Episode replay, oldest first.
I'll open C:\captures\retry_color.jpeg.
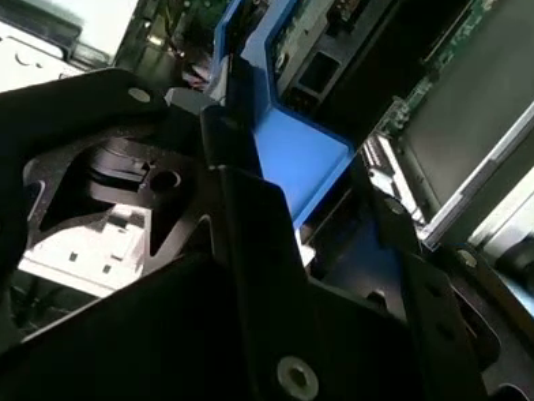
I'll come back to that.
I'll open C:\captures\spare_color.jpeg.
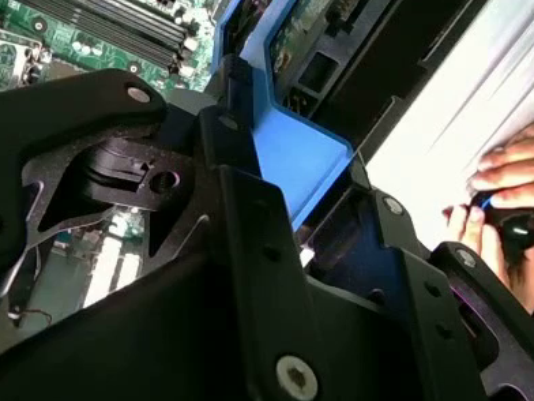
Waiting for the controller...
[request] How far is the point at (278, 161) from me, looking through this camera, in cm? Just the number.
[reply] 13.2
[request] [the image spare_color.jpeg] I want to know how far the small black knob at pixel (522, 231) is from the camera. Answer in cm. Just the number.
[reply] 47.2
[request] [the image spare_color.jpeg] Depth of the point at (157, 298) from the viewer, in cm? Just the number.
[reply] 7.6
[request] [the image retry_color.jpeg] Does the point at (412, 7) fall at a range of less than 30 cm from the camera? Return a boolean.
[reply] True
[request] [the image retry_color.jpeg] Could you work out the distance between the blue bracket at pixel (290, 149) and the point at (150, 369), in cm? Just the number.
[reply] 6.8
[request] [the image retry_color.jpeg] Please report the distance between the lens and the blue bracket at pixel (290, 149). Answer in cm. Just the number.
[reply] 12.4
